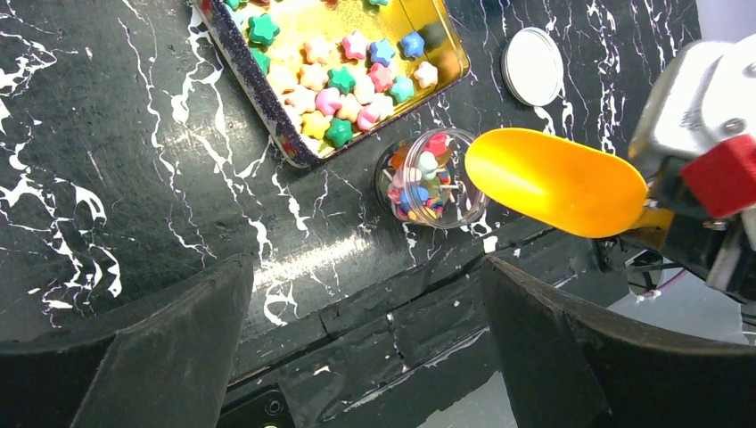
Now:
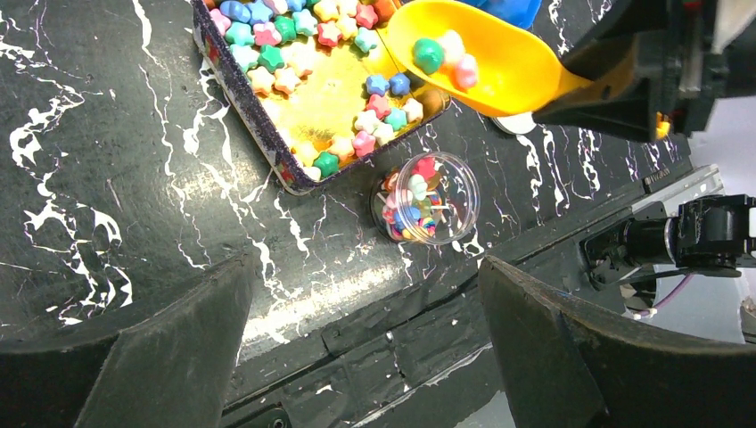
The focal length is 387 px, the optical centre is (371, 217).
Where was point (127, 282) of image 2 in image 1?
[114, 263]
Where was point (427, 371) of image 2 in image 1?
[426, 352]
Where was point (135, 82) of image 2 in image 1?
[114, 39]
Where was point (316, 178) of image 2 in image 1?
[320, 154]
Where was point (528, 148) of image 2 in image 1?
[545, 121]
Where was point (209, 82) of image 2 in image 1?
[200, 41]
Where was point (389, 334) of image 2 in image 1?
[389, 316]
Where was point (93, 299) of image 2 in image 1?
[78, 280]
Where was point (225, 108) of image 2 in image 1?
[218, 71]
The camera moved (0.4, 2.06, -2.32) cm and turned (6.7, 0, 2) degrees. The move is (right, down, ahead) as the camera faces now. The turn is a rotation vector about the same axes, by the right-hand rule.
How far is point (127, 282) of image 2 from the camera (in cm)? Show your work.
Same point in image 1: (114, 263)
Lens distortion: small
With the camera's turn undone = (114, 263) rotated by (-6.7, 0, -2) degrees = (111, 319)
Parallax in y = 319 − 282 = 37 px
Pixels from centre = 319 − 217 = 102 px
Depth = (focal length × move down − pixels from centre × move ahead) / parallax = (387 × 2.06 − 102 × (-2.32)) / 37 = (797.22 − (-236.64)) / 37 = 1033.86 / 37 = 27.9 cm
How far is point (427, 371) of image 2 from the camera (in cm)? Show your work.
Same point in image 1: (426, 352)
Lens distortion: small
With the camera's turn undone = (426, 352) rotated by (-6.7, 0, -2) degrees = (434, 403)
Parallax in y = 403 − 371 = 32 px
Pixels from centre = 403 − 217 = 186 px
Depth = (focal length × move down − pixels from centre × move ahead) / parallax = (387 × 2.06 − 186 × (-2.32)) / 32 = (797.22 − (-431.52)) / 32 = 1228.74 / 32 = 38.4 cm
